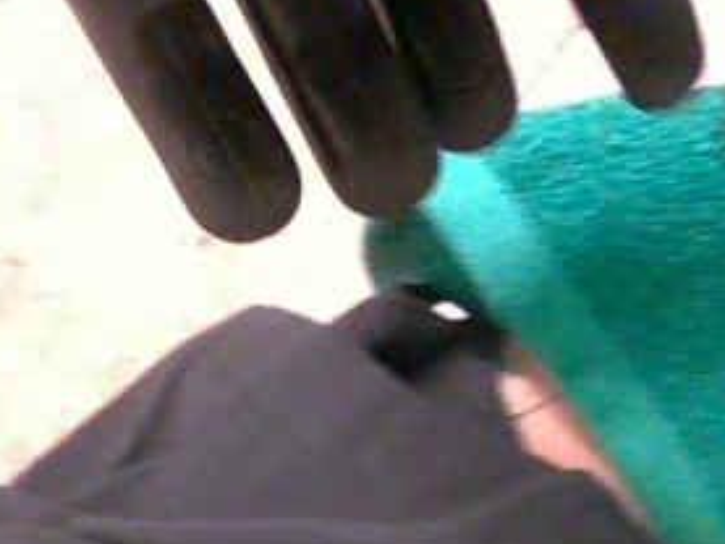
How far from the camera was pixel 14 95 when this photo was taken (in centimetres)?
56.4

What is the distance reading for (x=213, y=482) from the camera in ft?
0.989

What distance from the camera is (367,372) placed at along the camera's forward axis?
297 mm

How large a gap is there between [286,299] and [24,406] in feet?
0.492

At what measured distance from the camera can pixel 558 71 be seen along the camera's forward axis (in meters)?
0.645

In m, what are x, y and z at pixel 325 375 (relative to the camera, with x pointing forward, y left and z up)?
(0.304, 0.010, -0.030)

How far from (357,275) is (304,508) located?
0.360m

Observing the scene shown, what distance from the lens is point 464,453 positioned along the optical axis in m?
0.257

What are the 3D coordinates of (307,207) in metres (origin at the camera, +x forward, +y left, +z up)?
(0.617, 0.031, 0.038)

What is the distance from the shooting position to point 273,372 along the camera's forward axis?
31.7cm

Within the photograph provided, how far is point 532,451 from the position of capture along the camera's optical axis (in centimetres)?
27.0

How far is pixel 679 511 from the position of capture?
21.6 cm

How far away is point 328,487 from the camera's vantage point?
0.887ft

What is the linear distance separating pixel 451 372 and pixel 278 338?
0.192ft

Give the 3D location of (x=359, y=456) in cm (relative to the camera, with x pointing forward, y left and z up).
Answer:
(27.3, 0.0, -4.8)

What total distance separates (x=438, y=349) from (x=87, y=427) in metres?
0.137
